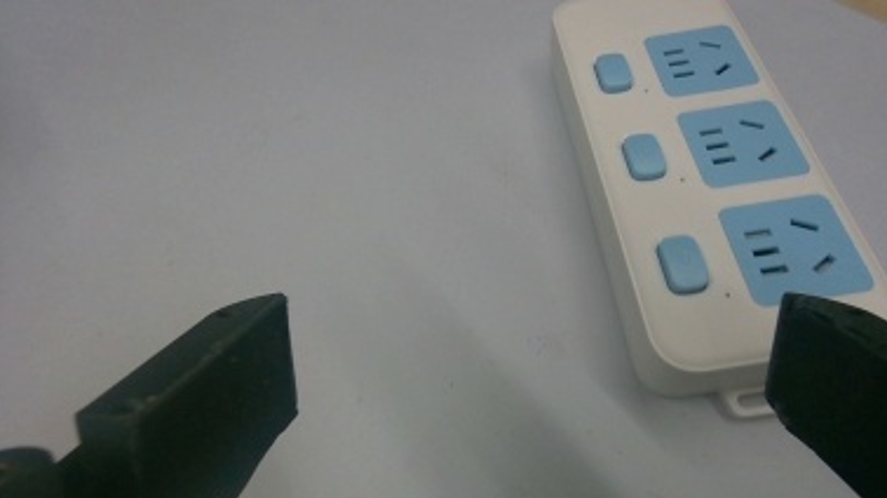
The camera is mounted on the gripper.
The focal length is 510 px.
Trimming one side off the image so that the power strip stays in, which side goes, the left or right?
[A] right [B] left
B

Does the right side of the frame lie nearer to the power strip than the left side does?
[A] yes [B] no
A

